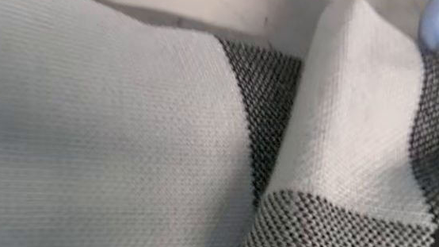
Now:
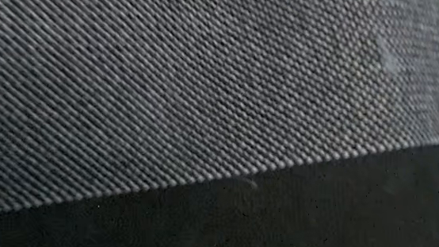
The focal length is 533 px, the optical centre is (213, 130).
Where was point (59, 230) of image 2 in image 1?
moved
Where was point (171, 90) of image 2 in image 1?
moved
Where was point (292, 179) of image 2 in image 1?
moved
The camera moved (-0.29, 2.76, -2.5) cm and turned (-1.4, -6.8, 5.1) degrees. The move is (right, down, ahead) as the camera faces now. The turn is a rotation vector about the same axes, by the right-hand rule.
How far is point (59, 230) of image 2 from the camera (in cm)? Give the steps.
In image 1: it moved, so can't triangulate
Depth: about 13.3 cm
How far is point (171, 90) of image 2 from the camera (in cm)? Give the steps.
In image 1: it moved, so can't triangulate
Depth: about 14.7 cm
